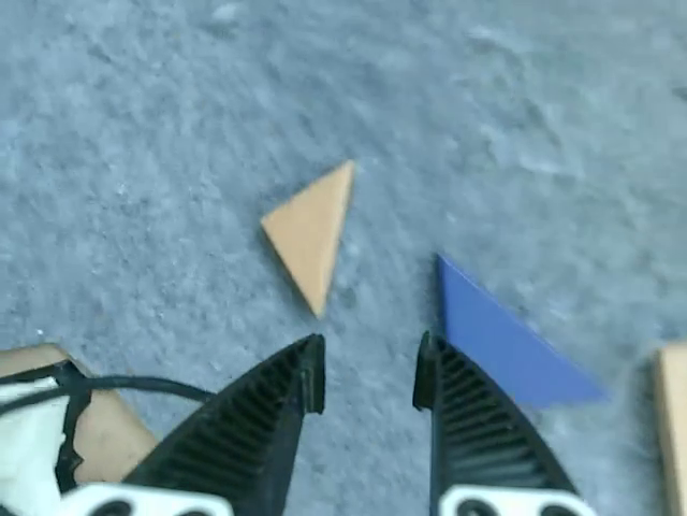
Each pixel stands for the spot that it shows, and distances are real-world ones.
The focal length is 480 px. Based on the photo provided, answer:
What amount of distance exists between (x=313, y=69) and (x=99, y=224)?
0.289 feet

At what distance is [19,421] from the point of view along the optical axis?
161mm

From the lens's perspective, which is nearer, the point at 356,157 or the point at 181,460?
the point at 181,460

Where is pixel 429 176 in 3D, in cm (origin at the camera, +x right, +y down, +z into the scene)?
(2.3, -2.5, 15.0)

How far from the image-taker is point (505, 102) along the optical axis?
14.6 cm

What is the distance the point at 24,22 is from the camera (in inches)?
6.33

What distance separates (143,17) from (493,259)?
135 millimetres

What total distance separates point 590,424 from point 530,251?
2.26 inches

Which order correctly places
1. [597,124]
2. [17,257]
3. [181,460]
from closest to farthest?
1. [181,460]
2. [597,124]
3. [17,257]

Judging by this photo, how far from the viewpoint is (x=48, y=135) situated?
0.162m

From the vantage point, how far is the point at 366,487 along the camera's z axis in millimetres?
161

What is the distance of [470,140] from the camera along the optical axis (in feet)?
0.485

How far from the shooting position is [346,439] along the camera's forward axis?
0.160 m

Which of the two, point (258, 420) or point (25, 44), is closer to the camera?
point (258, 420)

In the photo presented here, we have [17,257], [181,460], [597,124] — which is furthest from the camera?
[17,257]

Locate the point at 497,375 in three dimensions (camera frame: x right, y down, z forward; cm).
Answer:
(4.2, 3.5, 14.4)

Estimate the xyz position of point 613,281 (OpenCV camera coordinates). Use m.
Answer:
(0.078, 0.007, 0.147)

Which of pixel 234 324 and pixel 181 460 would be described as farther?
pixel 234 324

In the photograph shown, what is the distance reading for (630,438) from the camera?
15.1 centimetres

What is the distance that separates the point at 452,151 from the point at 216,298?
0.090 m

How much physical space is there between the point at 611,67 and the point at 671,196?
4.2cm

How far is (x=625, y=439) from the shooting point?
151 mm

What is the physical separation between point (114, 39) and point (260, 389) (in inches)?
4.98
